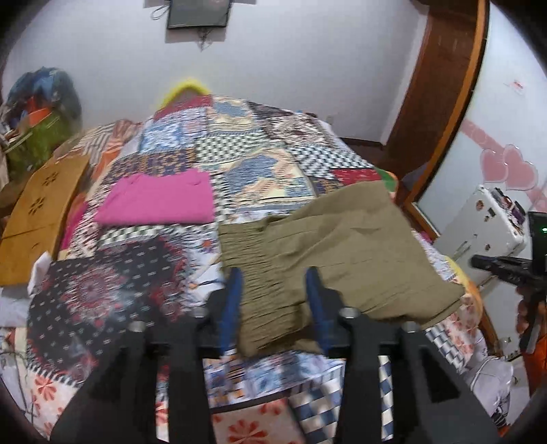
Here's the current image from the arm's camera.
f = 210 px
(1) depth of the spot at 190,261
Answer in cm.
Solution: 28.2 centimeters.
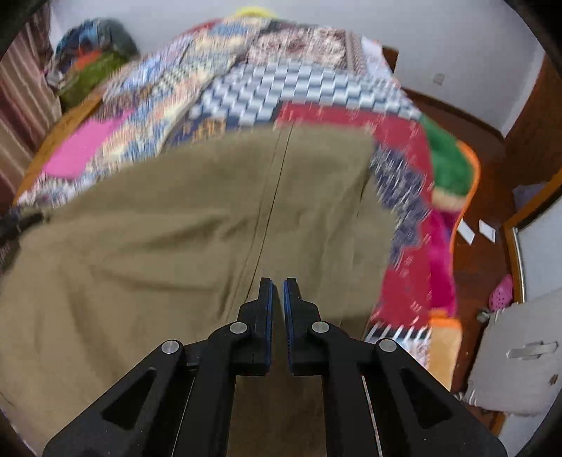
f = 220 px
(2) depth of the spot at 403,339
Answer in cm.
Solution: 12.6 centimeters.
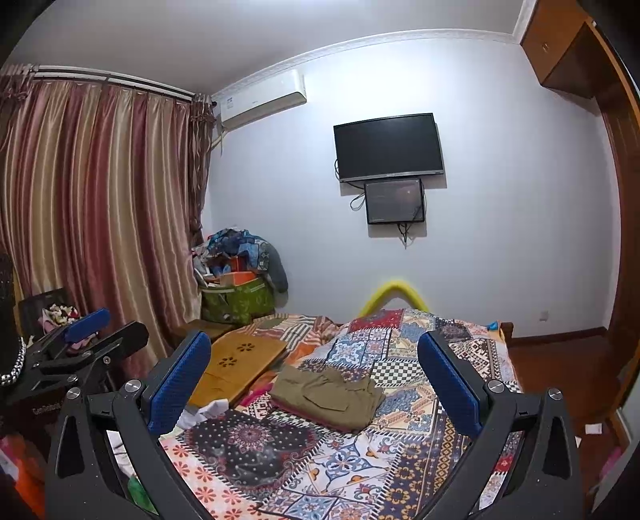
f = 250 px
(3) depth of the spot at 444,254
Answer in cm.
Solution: 152.8 centimeters.
